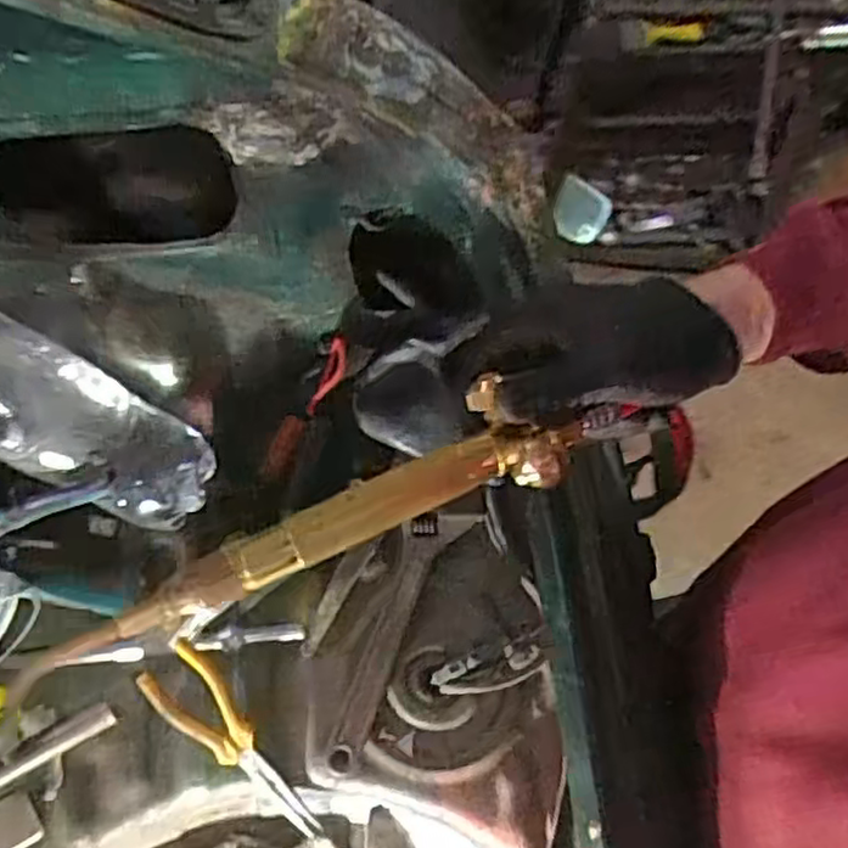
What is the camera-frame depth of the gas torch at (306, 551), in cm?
42.8
